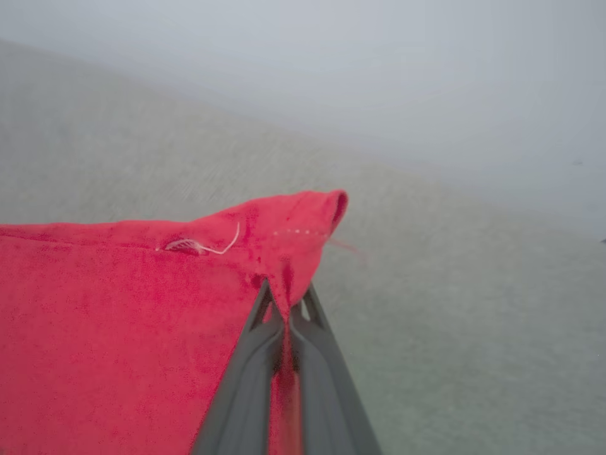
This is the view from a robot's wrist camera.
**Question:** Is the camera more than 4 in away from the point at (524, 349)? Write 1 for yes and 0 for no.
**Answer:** 1

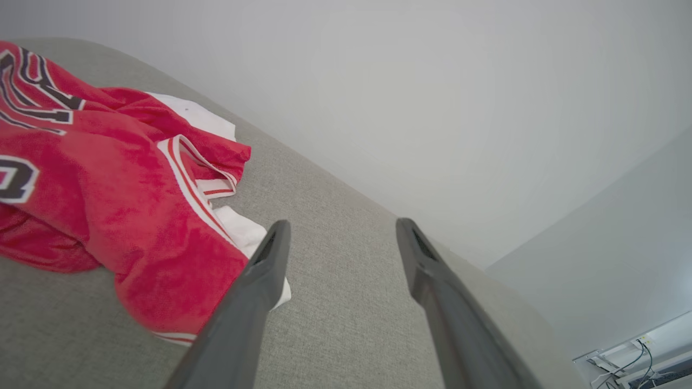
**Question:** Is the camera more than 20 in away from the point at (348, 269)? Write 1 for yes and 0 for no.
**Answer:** 0

